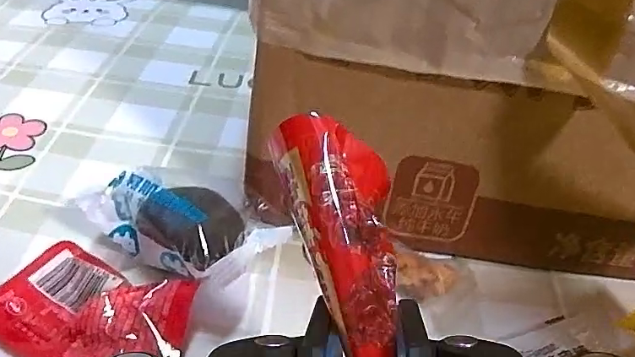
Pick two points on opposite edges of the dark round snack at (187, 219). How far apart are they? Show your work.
True size ≈ 3.7 cm
Opposite edges: (151, 195), (233, 249)
Size in pixels = sqrt((233 - 151)^2 + (249 - 195)^2) = 98 px
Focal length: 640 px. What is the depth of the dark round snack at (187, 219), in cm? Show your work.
Depth = focal length * true size / size in pixels = 640 * 3.7 / 98 = 24.2 cm
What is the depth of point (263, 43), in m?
0.233
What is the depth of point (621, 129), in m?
0.220
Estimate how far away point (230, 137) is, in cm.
33.9
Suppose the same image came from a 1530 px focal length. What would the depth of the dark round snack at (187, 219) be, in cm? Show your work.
Depth = focal length * true size / size in pixels = 1530 * 3.7 / 98 = 57.8 cm
